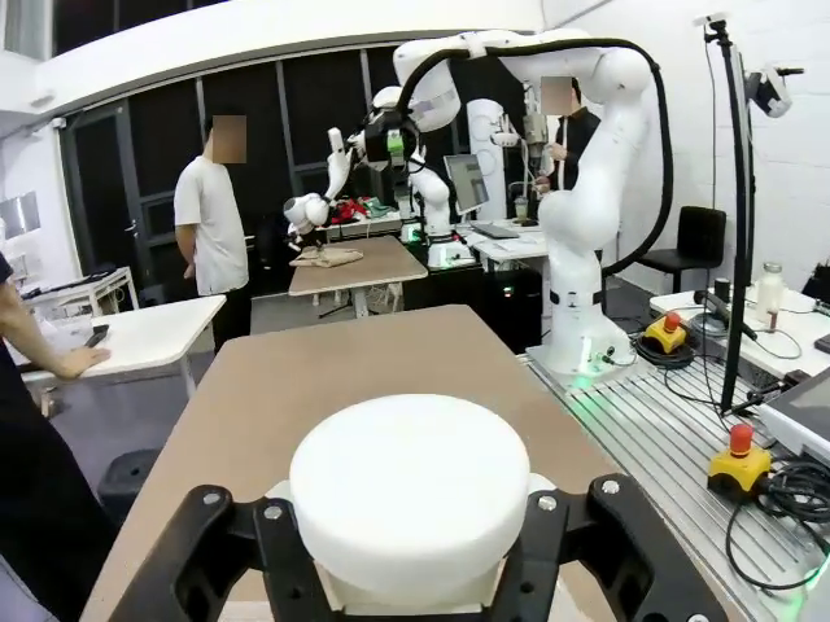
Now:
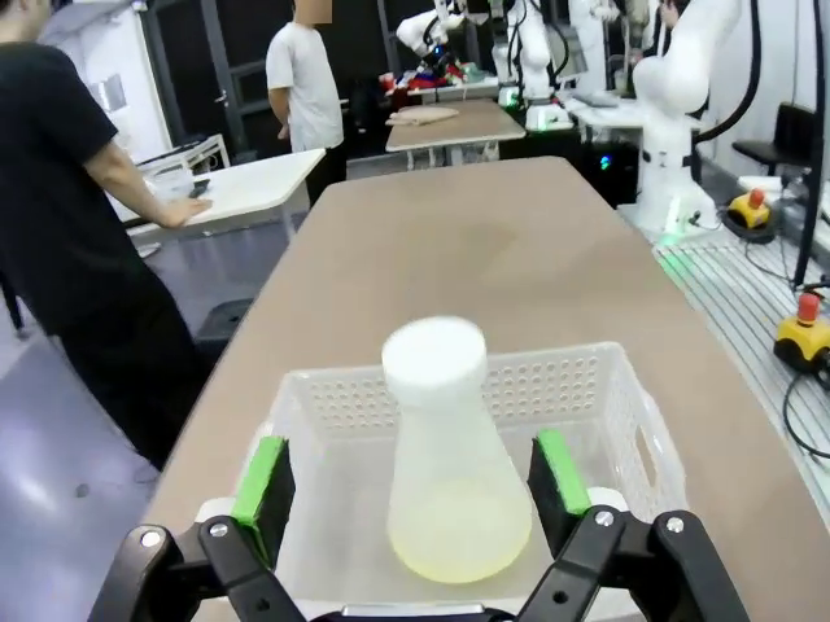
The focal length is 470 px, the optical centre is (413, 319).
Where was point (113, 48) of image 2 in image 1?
[31, 164]
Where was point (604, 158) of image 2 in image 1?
[507, 288]
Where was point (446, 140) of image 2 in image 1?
[350, 283]
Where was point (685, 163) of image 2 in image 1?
[595, 300]
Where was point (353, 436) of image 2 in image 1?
out of view
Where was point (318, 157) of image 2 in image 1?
[218, 305]
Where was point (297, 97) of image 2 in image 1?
[204, 235]
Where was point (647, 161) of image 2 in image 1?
[556, 302]
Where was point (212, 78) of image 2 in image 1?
[123, 205]
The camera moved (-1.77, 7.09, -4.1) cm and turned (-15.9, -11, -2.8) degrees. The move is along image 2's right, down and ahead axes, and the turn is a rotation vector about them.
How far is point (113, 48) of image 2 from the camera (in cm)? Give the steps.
Same point in image 1: (31, 164)
Lens distortion: too large to triangulate
Estimated depth ≈ 410.3 cm
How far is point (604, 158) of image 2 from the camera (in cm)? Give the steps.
Same point in image 1: (507, 288)
Lens distortion: too large to triangulate
Estimated depth ≈ 264.7 cm
